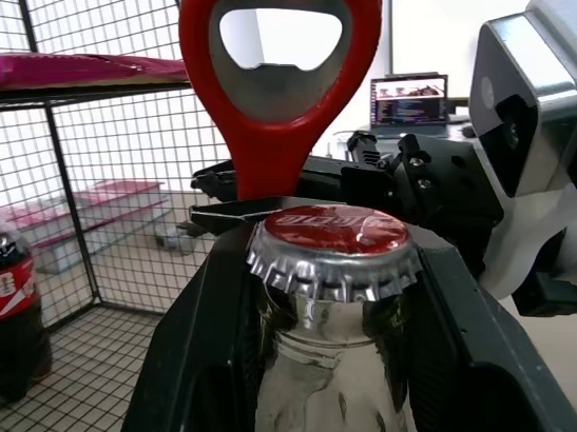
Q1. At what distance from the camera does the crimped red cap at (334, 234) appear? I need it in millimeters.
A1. Around 72mm.

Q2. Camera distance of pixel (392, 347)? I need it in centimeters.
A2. Around 7.0cm.

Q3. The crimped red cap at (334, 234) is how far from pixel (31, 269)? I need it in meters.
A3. Around 0.309m.

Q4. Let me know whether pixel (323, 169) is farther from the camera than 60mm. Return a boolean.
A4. True

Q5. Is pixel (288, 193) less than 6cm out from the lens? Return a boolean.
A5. False

